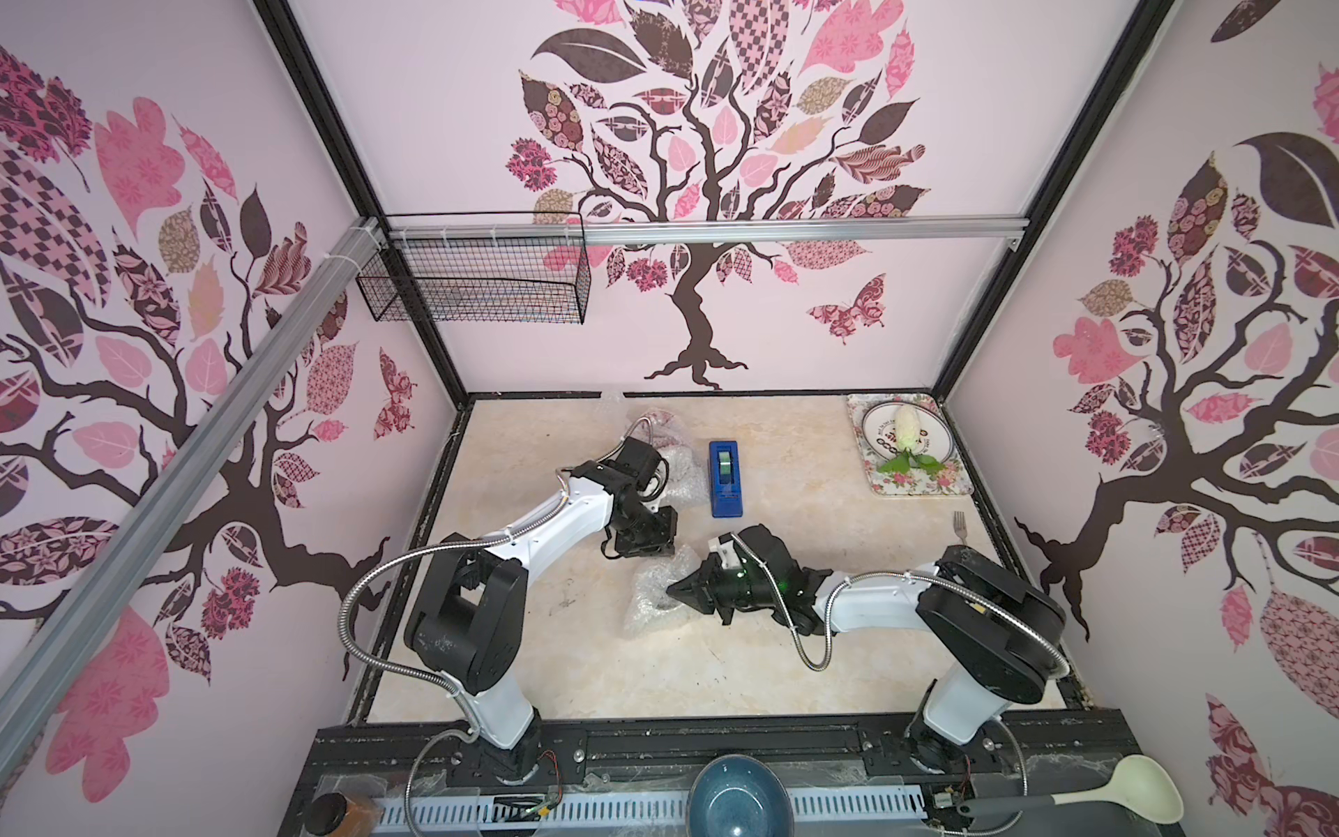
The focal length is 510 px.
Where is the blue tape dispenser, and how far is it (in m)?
(727, 483), 1.001 m
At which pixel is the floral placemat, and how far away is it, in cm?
(910, 448), 108.7 cm
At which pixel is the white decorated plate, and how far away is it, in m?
(936, 437), 1.131 m
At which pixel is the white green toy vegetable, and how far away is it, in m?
(906, 418), 1.126 m
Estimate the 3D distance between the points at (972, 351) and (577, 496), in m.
0.988
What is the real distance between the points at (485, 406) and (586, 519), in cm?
75.3
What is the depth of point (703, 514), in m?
1.012
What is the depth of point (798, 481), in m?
1.070
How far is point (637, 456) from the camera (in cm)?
73.5
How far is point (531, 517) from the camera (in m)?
0.549
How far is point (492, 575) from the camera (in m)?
0.463
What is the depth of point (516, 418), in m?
1.205
